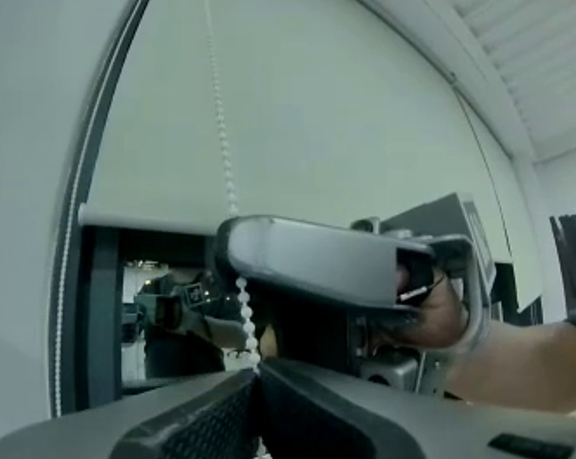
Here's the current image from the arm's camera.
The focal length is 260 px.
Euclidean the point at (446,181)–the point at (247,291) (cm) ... 85.1
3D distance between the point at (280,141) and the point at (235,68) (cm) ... 14.4
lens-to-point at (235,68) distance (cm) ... 37.6
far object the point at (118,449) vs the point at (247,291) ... point at (247,291)
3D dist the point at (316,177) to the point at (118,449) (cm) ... 39.4
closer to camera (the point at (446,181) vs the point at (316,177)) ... point at (316,177)
